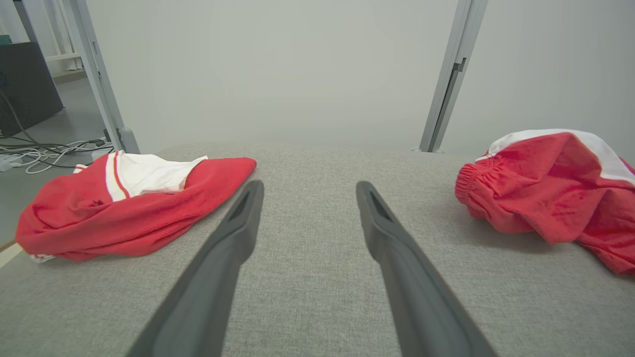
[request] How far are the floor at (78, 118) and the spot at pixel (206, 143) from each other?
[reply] 167.6 centimetres.
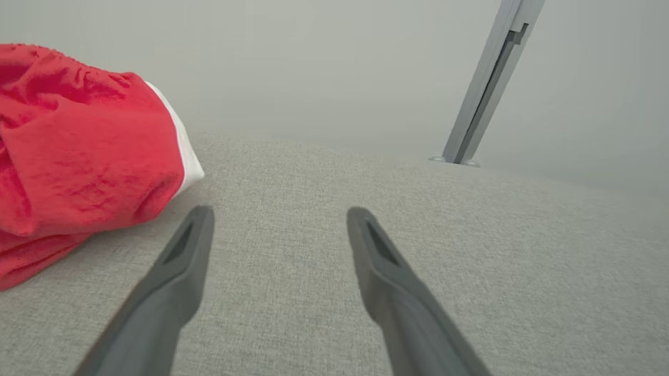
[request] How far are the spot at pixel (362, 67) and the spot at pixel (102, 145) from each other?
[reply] 53.9 centimetres.
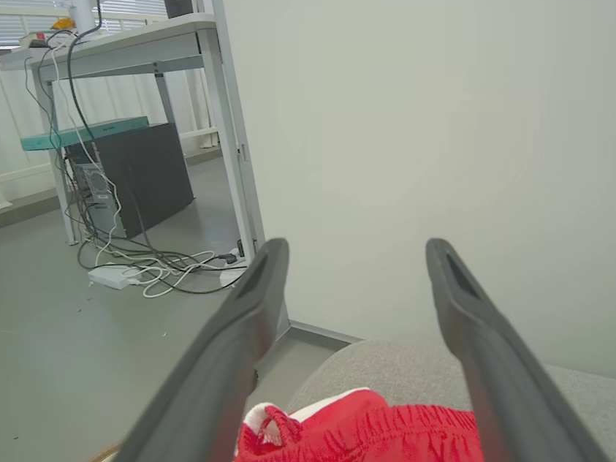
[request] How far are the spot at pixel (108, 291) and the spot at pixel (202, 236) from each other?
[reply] 43.4 centimetres.
